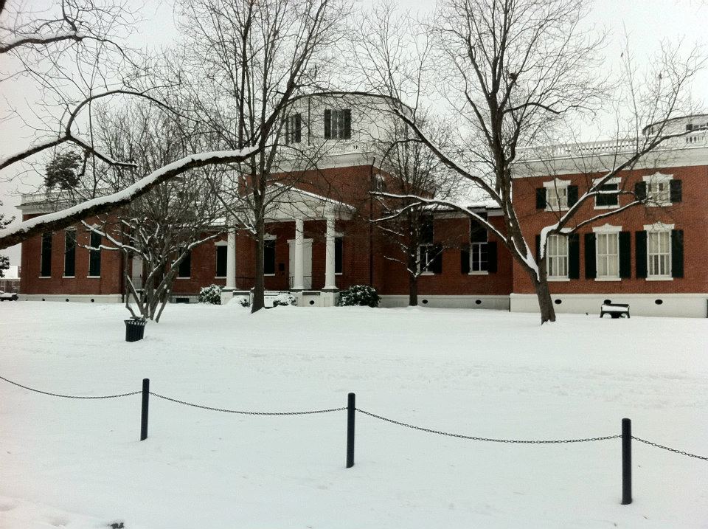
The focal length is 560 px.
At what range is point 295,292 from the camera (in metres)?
29.4

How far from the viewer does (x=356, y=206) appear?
24312mm

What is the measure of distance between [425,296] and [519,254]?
41.9 feet

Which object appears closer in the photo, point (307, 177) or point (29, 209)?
point (307, 177)

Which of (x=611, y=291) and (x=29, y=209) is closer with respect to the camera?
(x=611, y=291)

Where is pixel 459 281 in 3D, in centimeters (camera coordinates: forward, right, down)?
(3127, 591, 95)

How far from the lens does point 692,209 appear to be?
26047 millimetres

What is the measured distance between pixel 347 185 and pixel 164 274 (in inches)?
376

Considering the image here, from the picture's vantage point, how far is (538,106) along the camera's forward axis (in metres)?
18.9

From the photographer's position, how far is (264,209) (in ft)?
73.2

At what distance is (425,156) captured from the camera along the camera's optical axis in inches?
1118

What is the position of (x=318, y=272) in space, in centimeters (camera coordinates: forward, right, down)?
(3216, -201, 47)

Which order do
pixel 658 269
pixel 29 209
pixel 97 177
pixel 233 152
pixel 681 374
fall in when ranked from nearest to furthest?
pixel 233 152, pixel 681 374, pixel 97 177, pixel 658 269, pixel 29 209

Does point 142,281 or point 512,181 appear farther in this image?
point 142,281

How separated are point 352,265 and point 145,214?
13978 millimetres

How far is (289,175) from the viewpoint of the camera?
84.2 feet

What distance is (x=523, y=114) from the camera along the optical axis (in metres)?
19.0

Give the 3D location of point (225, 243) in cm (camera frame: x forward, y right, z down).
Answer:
(3491, -803, -129)

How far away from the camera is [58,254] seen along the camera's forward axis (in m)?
38.1

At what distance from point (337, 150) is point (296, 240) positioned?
19.2ft

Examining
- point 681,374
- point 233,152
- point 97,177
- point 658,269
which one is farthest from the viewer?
point 658,269

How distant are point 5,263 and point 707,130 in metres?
49.3

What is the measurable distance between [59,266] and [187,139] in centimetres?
2506
